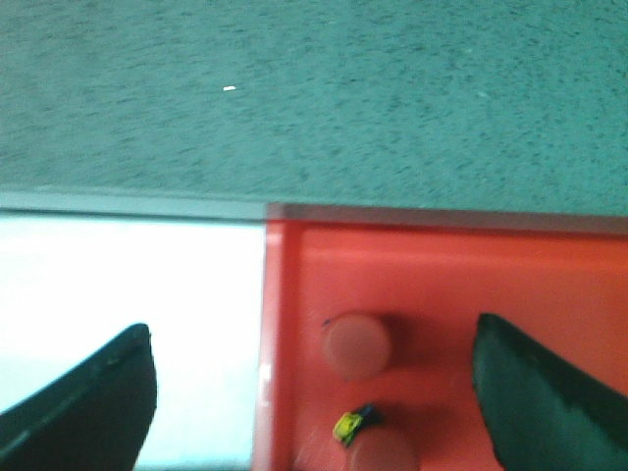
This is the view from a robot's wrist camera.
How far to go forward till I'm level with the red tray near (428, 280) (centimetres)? Close to 20.7 cm.
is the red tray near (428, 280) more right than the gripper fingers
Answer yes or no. Yes.
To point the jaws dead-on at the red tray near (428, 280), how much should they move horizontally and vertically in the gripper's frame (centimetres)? It's 8.1 cm to the right and 8.5 cm down in the gripper's frame.
